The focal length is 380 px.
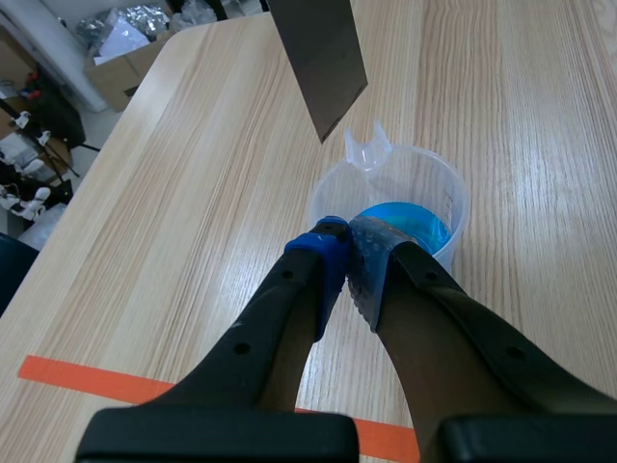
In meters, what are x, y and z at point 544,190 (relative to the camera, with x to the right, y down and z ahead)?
(0.181, -0.037, 0.293)

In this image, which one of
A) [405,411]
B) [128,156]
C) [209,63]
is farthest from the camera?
[209,63]

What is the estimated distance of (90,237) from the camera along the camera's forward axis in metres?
0.410

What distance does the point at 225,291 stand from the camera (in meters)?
0.325

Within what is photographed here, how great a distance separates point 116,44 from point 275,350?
229.9 centimetres

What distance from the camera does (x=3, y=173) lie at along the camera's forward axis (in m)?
1.561

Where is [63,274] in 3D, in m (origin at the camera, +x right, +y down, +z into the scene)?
(-0.259, 0.038, 0.391)

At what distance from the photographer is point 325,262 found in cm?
10.1

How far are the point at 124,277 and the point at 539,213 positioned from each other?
367mm

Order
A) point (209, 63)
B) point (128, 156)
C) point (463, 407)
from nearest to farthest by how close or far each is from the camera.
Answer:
point (463, 407) < point (128, 156) < point (209, 63)

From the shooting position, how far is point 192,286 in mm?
337

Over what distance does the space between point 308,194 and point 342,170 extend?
11.0cm

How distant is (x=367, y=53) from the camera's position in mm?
447

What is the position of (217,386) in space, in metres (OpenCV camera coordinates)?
(-0.015, 0.024, 0.061)

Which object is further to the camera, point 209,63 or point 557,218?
point 209,63

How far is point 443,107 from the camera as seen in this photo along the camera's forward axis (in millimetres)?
368

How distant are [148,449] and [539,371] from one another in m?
0.060

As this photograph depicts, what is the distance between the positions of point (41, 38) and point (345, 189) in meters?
2.259

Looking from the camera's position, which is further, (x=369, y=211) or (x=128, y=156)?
(x=128, y=156)

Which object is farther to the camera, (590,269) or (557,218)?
(557,218)

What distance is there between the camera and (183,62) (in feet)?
1.827

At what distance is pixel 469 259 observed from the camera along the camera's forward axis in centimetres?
28.0
